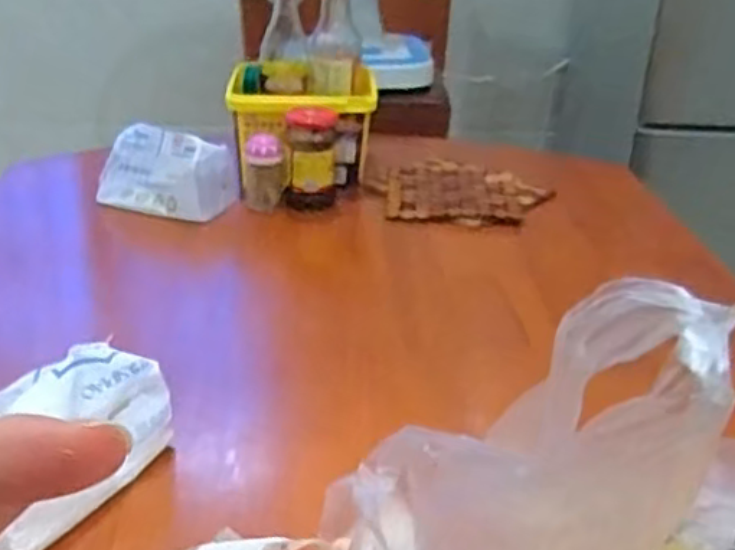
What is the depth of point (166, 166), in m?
1.043
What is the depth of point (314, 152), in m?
1.051
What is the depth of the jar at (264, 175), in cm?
109.9
